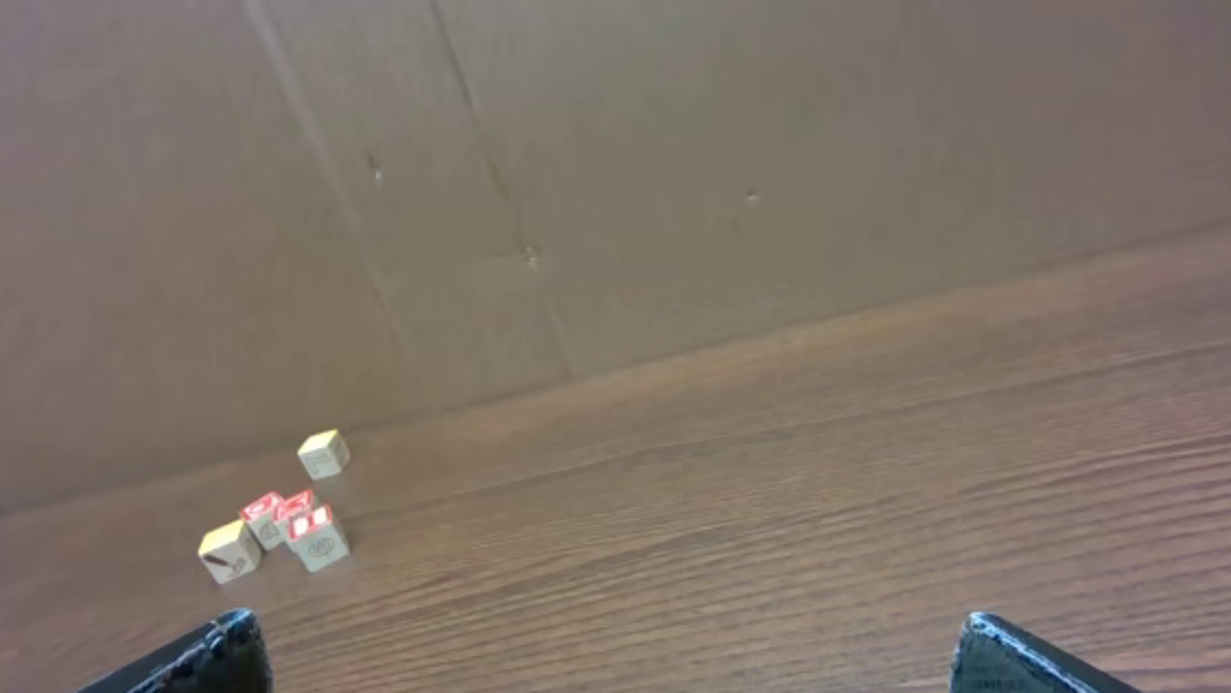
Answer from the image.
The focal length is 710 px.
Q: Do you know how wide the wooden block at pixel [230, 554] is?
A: 38 millimetres
